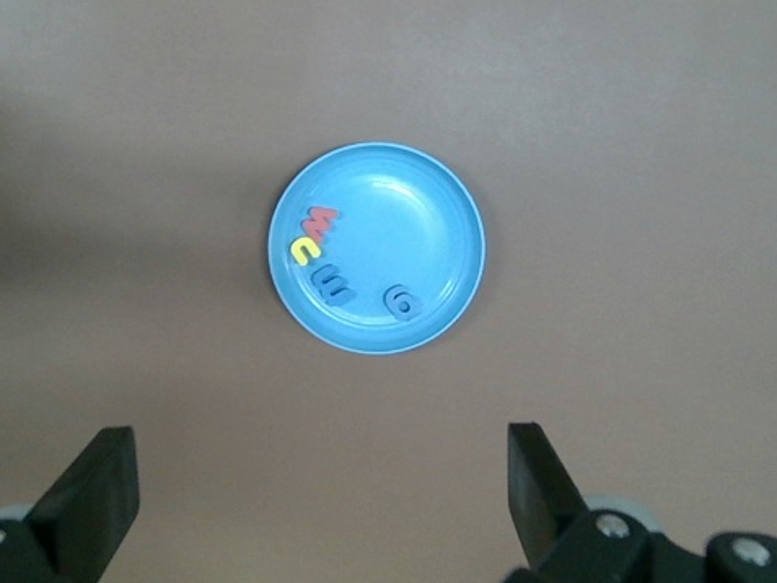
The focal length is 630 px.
What is the fingertip distance to the blue plate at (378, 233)?
Roughly 43.0 centimetres
